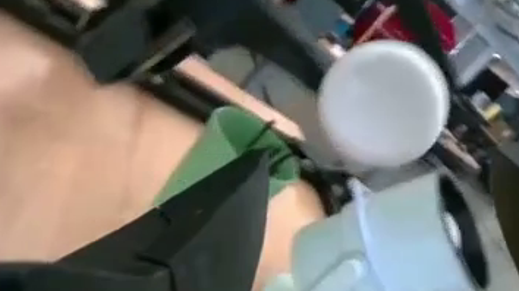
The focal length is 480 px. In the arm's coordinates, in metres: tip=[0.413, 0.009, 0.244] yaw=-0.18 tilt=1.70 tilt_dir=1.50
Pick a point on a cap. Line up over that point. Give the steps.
Cap: at (380, 106)
Where the gripper would land: below the picture
Gap right in the picture ≈ -0.007 m
Gap up in the picture ≈ 0.010 m
Picture right, in the arm's axes = (cos(yaw), sin(yaw)) = (cos(-0.18), sin(-0.18)) = (0.984, -0.179)
Picture up, in the arm's axes = (-sin(yaw), cos(yaw)) = (0.179, 0.984)
Move = gap right × picture right + gap up × picture up = -0.007 × (0.984, -0.179) + 0.010 × (0.179, 0.984) = (-0.005, 0.011) m
Goal = tip + move = (0.413, 0.009) + (-0.005, 0.011) = (0.408, 0.020) m
Distance to move = √((-0.005)² + 0.011²) = 0.012 m
Lined up already (within 0.02 m)? 0.012 < 0.02, so yes
